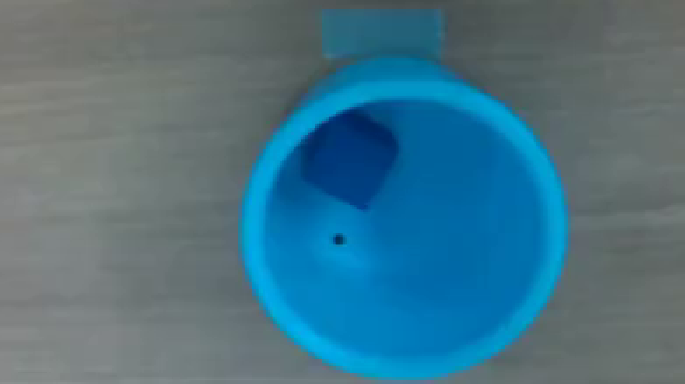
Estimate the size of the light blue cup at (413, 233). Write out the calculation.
Physical size ≈ 9.9 cm
Endpoints: (271, 138), (535, 314)
Size in pixels = sqrt((535 - 271)^2 + (314 - 138)^2) = 317 px
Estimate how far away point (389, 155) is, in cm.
36.4
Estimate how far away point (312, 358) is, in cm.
42.2
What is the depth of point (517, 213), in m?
0.357
